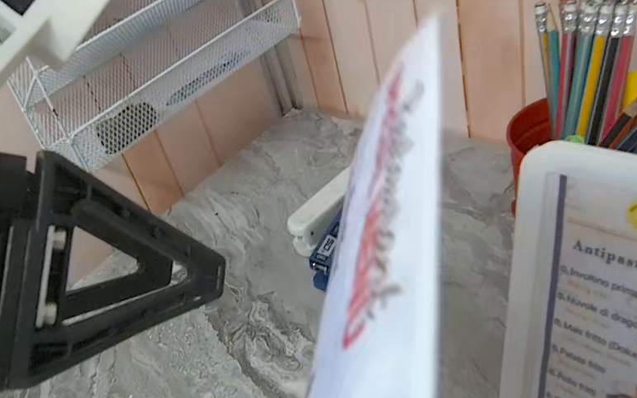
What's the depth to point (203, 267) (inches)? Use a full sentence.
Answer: The z-distance from the camera to point (203, 267) is 7.7 in.
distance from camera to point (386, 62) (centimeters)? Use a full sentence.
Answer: The distance from the camera to point (386, 62) is 72.2 cm.
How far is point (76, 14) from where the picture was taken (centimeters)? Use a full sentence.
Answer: Looking through the camera, point (76, 14) is about 19.1 cm away.
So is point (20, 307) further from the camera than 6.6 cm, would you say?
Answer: yes
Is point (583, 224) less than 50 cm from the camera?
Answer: yes
